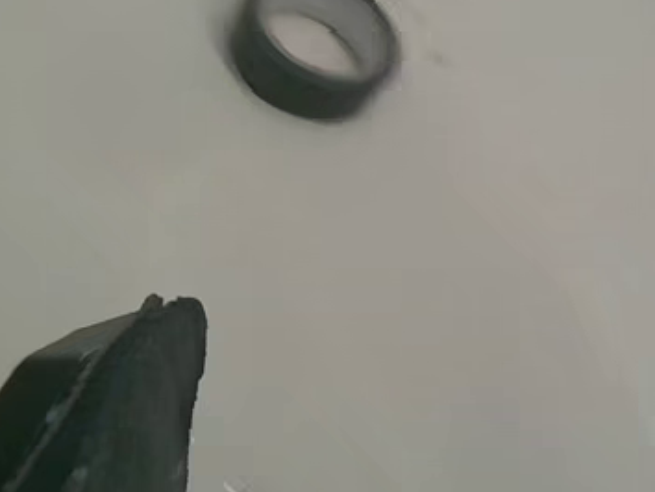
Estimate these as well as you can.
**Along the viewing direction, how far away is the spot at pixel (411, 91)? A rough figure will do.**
Approximately 253 millimeters.

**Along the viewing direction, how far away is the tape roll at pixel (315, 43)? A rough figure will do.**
Approximately 235 millimeters.

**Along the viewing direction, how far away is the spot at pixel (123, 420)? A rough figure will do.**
Approximately 74 millimeters.

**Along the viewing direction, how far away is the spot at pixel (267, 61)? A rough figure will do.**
Approximately 221 millimeters.

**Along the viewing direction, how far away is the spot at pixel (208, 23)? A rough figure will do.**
Approximately 231 millimeters.

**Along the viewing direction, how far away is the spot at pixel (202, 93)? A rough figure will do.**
Approximately 217 millimeters.

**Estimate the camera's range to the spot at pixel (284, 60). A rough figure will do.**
Approximately 218 millimeters.

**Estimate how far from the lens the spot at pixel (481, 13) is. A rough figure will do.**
Approximately 294 millimeters.

